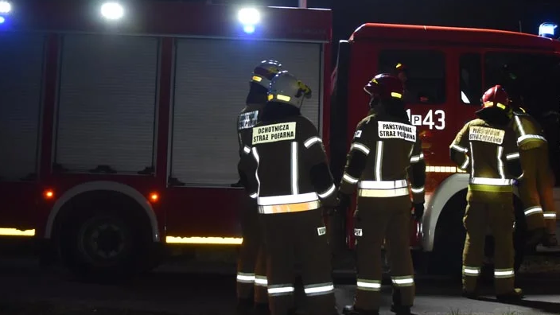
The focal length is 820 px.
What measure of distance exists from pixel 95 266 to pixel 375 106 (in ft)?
12.1

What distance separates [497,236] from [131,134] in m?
3.89

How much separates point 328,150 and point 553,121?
90.4 inches

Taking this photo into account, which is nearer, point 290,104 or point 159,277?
point 290,104

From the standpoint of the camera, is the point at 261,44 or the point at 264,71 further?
the point at 261,44

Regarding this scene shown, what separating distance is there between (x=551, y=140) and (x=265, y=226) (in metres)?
3.83

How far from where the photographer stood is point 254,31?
8.59 metres

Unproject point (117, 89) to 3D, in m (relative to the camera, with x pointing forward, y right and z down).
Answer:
(8.74, -1.69, -0.70)

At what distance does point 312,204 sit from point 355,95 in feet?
9.53

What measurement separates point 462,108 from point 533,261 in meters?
4.25

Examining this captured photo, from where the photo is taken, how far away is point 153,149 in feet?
28.1

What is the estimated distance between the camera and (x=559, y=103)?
8176 millimetres

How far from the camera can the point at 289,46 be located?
8.58 meters

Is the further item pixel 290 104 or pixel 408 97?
pixel 408 97

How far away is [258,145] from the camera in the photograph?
5.68 meters

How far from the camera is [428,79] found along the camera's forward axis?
8.20 meters

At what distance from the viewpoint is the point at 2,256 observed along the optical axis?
1208 cm

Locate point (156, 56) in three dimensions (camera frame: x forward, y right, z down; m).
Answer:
(8.70, -1.28, -1.05)

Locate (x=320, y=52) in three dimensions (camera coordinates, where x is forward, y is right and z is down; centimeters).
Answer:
(854, 42, -108)

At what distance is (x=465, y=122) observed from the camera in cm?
814

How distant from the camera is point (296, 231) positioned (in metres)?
5.50
